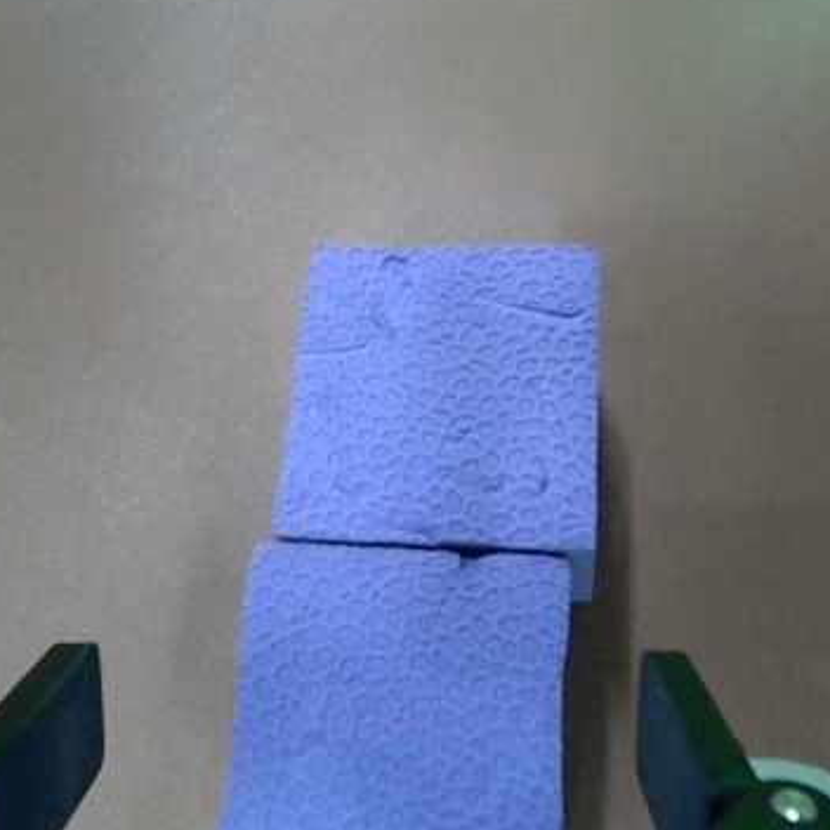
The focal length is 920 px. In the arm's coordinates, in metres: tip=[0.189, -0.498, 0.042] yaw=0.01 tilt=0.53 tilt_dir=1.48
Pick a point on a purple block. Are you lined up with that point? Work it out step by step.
Purple block: pixel (399, 720)
Spot straight below the gripper: (372, 697)
Error right in the picture: about 0.004 m
Error up in the picture: about -0.005 m
Picture right, in the arm's axes = (cos(yaw), sin(yaw)) = (cos(0.01), sin(0.01)) = (1.000, 0.010)
Picture up, in the arm's axes = (-sin(yaw), cos(yaw)) = (-0.010, 1.000)
Move = error right * picture right + error up * picture up = 0.004 * (1.000, 0.010) + (-0.005) * (-0.010, 1.000) = (0.004, -0.005) m
New position = tip + move = (0.189, -0.498) + (0.004, -0.005) = (0.193, -0.503) m
Length of the move = sqrt(0.004^2 + (-0.005)^2) = 0.006 m
Lined up (within 0.02 m)? 0.006 < 0.02, so yes
